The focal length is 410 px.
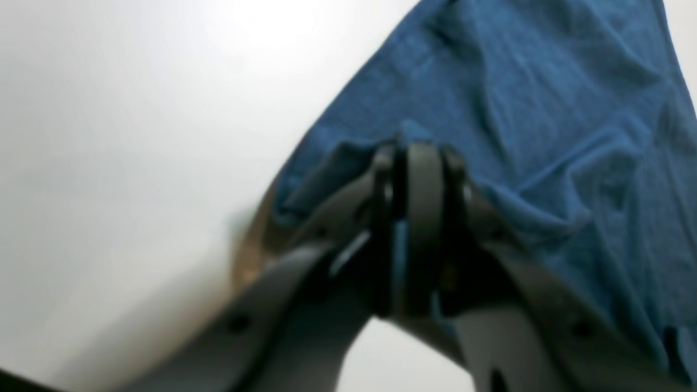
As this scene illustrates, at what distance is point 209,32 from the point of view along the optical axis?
0.521 feet

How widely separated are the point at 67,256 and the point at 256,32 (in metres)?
0.100

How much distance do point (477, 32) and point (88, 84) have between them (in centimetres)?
17.8

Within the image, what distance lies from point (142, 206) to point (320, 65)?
87mm

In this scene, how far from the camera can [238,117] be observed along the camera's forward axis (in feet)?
0.535

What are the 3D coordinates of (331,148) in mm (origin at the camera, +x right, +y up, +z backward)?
(-6, 20, -175)

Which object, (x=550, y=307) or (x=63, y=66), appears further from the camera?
(x=63, y=66)

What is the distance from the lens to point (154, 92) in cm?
15.0

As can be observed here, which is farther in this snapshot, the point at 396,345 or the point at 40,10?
the point at 396,345

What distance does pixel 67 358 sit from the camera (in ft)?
0.450

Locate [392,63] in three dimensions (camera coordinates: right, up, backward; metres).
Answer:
(0.022, 0.063, -0.195)

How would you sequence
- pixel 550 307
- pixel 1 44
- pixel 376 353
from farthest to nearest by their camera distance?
1. pixel 376 353
2. pixel 1 44
3. pixel 550 307

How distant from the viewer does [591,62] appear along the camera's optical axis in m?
0.272

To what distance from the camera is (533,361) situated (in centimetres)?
6.1

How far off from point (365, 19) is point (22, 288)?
0.523 ft

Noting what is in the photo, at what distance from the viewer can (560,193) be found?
0.231m

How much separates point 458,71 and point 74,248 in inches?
7.11

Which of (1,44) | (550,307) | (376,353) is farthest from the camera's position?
(376,353)

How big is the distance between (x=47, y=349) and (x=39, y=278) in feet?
0.070

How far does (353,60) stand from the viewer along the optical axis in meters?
0.186

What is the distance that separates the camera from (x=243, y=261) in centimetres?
16.2

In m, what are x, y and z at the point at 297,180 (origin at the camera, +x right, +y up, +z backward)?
(-0.020, 0.006, -0.171)

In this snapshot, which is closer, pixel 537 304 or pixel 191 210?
pixel 537 304
